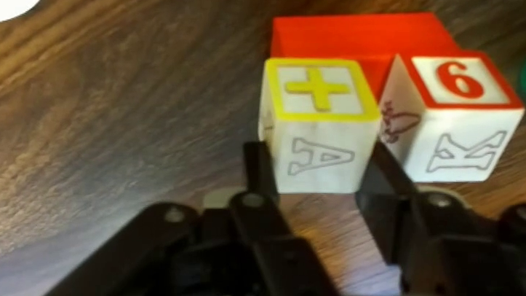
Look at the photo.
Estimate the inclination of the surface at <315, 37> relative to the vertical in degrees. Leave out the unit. 2
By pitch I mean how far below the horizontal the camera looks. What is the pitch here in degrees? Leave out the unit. 45
